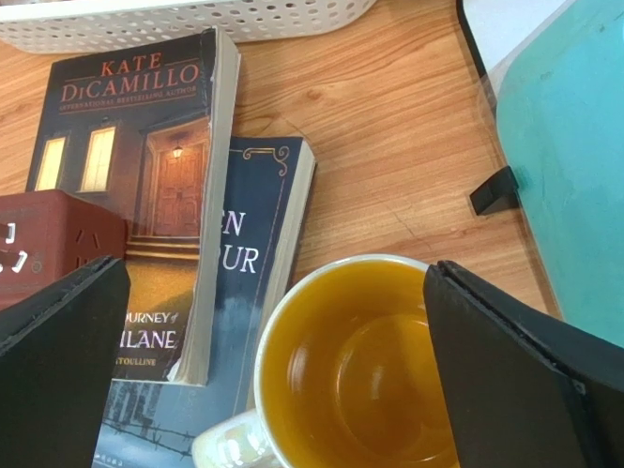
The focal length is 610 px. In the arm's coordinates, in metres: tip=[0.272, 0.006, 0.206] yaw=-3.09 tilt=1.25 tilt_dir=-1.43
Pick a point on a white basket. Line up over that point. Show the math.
White basket: pixel (305, 2)
Going straight down, the gripper lands at: (347, 334)
Gap right in the picture ≈ -0.018 m
Gap up in the picture ≈ 0.187 m
Picture right, in the arm's axes = (cos(yaw), sin(yaw)) = (cos(-3.09), sin(-3.09)) = (-0.999, -0.052)
Picture up, in the arm's axes = (-sin(yaw), cos(yaw)) = (0.052, -0.999)
Move = gap right × picture right + gap up × picture up = -0.018 × (-0.999, -0.052) + 0.187 × (0.052, -0.999) = (0.028, -0.186) m
Target = tip + move = (0.272, 0.006) + (0.028, -0.186) = (0.300, -0.180) m
Length of the move = √(0.028² + (-0.186)²) = 0.188 m
Lined up before moving (within 0.02 m)? 0.188 ≥ 0.02, so no
